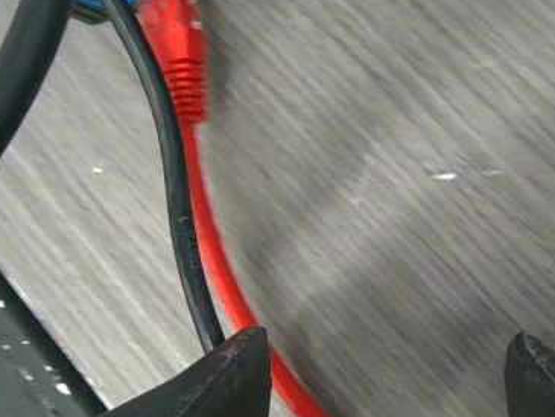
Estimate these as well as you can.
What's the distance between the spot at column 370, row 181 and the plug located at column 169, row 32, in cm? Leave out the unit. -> 5.8
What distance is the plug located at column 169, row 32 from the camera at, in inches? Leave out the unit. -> 6.5
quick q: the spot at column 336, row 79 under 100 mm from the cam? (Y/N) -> N.
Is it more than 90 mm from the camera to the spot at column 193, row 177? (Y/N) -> Y.
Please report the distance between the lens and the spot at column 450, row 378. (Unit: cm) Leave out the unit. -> 14.9
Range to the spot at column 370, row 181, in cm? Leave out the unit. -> 15.9
